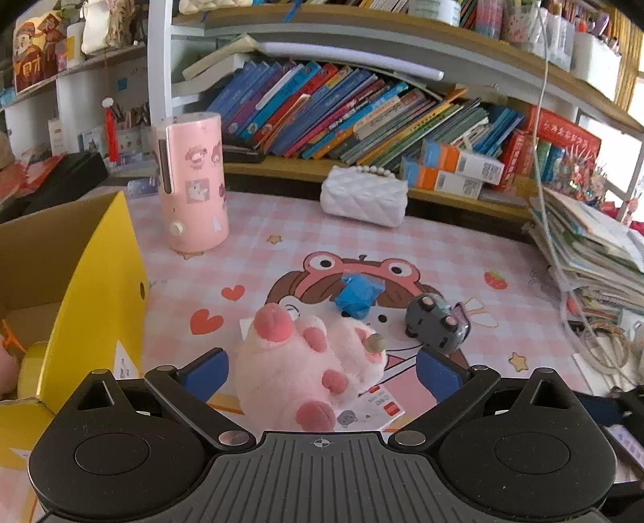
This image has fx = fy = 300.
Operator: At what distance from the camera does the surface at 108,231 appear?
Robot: 18.9 centimetres
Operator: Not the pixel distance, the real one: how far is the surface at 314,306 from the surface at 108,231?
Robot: 20.4 centimetres
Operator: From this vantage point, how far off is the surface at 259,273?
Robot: 33.2 centimetres
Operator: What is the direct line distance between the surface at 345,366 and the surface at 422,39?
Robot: 54.1 centimetres
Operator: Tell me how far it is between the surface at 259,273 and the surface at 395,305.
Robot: 15.2 centimetres
